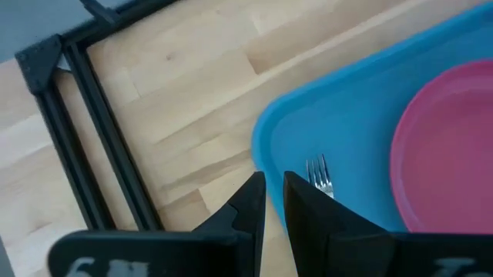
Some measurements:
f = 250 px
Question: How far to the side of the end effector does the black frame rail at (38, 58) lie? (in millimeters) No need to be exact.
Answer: left: 282

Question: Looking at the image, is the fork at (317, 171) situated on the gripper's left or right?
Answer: right

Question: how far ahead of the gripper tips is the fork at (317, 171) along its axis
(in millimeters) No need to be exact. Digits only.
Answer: 182

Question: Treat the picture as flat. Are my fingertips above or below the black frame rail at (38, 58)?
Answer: below

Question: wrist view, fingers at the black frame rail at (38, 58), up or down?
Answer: up

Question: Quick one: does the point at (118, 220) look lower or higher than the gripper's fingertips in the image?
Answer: lower

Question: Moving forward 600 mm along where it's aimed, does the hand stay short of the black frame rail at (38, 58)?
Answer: no

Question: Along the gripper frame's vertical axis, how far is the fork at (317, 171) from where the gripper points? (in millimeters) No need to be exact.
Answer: down: 86

